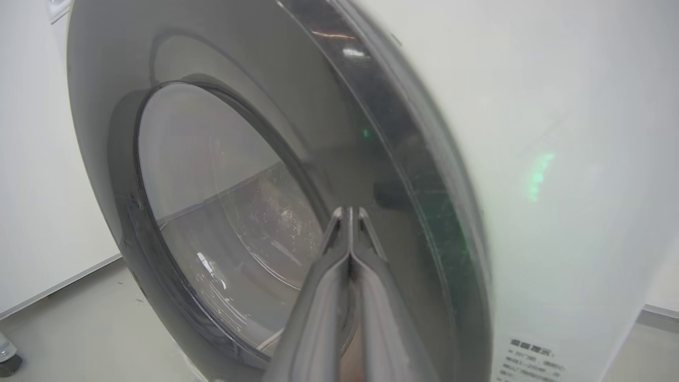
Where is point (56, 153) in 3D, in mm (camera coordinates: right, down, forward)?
(-785, -152, 699)

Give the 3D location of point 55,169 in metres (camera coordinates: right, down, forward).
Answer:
(-0.797, -0.108, 0.708)

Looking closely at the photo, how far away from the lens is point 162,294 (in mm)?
318

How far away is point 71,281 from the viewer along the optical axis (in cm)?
80.8

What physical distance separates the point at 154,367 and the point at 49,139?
0.670 metres

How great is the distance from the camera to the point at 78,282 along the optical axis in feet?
3.016

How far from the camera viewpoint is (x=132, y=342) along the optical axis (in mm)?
666

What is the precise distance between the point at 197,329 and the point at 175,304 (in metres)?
0.041

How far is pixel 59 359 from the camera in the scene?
0.616 meters

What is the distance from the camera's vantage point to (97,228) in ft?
2.707

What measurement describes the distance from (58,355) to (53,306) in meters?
0.270

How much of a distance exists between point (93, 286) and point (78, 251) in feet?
0.582

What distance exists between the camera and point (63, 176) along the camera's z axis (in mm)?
728

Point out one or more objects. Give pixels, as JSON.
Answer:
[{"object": "door", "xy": [239, 201]}]

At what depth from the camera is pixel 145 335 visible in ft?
2.249
